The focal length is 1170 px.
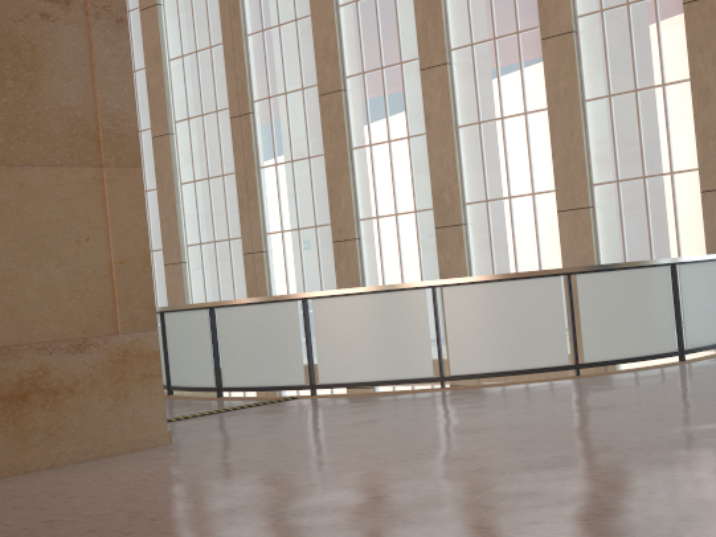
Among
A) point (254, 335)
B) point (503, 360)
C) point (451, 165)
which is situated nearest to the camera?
point (503, 360)

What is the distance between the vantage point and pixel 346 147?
1088 inches

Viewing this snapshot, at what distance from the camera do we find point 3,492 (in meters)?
12.3

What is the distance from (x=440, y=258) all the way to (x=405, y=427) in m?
11.8

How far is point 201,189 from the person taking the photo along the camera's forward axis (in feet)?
104

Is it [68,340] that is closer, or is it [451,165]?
[68,340]

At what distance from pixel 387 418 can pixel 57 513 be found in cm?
571

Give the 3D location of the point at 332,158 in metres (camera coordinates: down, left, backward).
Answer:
(-2.61, 0.57, -27.97)

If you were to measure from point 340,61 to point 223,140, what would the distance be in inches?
189

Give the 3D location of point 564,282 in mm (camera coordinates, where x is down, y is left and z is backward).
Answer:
(280, -4174, -23426)

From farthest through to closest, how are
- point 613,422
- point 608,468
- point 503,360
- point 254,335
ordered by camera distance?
point 254,335 → point 503,360 → point 613,422 → point 608,468

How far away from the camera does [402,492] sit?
9683 millimetres

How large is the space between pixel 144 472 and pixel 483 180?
13865mm

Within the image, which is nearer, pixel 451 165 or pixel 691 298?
pixel 691 298

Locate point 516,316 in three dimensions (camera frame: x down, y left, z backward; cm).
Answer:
(77, -254, -1856)

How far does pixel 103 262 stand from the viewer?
14727 millimetres

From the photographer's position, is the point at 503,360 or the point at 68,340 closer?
the point at 68,340

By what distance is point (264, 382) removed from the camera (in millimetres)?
20638

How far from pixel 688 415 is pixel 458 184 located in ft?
43.6

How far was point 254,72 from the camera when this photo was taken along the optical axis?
1181 inches

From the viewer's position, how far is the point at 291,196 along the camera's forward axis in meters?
29.3

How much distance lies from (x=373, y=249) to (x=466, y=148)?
11.8ft

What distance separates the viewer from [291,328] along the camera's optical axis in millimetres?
20146
